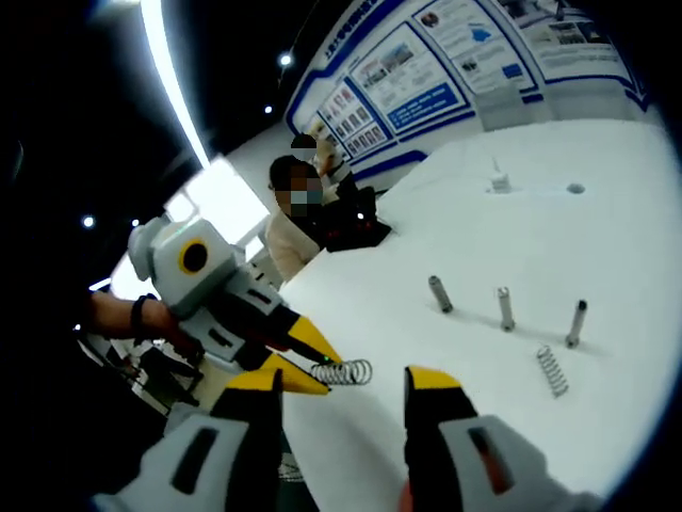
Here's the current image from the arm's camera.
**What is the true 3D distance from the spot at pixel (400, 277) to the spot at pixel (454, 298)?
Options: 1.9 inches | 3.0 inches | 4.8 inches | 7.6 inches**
4.8 inches

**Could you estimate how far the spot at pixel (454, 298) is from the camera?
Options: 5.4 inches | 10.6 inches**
10.6 inches

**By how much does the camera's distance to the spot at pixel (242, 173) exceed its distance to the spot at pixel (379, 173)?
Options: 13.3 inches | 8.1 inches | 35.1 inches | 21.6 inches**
21.6 inches

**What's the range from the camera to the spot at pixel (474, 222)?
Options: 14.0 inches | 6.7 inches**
14.0 inches

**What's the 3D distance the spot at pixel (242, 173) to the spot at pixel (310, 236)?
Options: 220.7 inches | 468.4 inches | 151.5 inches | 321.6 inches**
151.5 inches

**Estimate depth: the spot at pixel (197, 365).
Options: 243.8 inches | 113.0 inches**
113.0 inches

